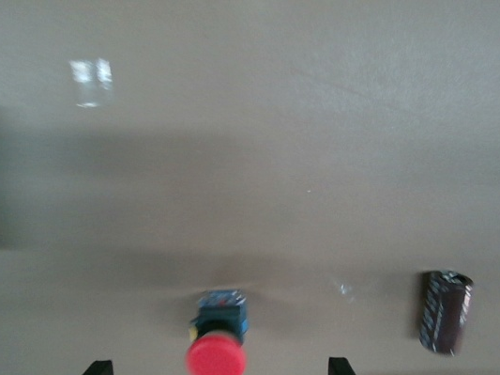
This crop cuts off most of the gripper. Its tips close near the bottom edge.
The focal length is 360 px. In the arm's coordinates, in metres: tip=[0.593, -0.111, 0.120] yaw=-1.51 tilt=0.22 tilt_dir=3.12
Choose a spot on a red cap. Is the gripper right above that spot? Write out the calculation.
Red cap: at (217, 359)
Spot straight below the gripper: (235, 257)
Error right in the picture ≈ -0.009 m
Error up in the picture ≈ -0.040 m
Picture right, in the arm's axes = (cos(yaw), sin(yaw)) = (cos(-1.51), sin(-1.51)) = (0.061, -0.998)
Picture up, in the arm's axes = (-sin(yaw), cos(yaw)) = (0.998, 0.061)
Move = error right × picture right + error up × picture up = -0.009 × (0.061, -0.998) + (-0.040) × (0.998, 0.061) = (-0.040, 0.007) m
New position = tip + move = (0.593, -0.111) + (-0.040, 0.007) = (0.553, -0.104) m
Distance to move = √((-0.040)² + 0.007²) = 0.041 m
Lined up (within 0.02 m)? 0.041 ≥ 0.02, so no
